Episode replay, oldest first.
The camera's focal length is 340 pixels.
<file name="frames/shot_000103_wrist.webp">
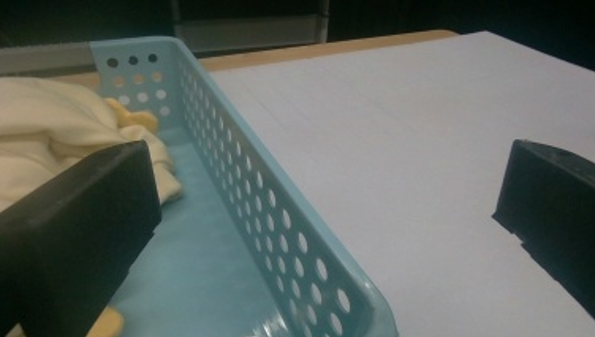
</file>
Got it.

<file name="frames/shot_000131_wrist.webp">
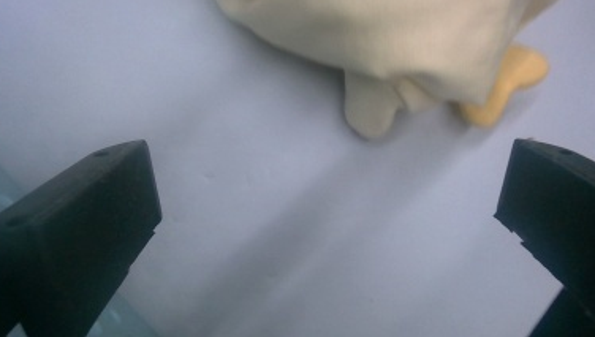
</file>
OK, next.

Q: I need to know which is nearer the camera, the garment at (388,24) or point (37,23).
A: The garment at (388,24).
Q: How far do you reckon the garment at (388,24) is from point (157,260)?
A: 13.9 cm.
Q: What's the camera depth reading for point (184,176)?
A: 16.5 cm.
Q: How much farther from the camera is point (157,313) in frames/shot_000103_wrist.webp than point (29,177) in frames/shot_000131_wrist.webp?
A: 2.8 cm.
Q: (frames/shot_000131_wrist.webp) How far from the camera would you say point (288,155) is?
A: 17.2 cm.
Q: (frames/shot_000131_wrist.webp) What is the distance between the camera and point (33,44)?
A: 17.2 cm.
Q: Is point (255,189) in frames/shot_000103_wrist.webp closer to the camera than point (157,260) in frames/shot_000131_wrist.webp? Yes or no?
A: No.
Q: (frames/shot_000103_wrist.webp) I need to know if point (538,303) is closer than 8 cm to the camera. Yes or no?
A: No.
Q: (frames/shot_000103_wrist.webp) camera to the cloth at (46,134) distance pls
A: 18.9 cm.
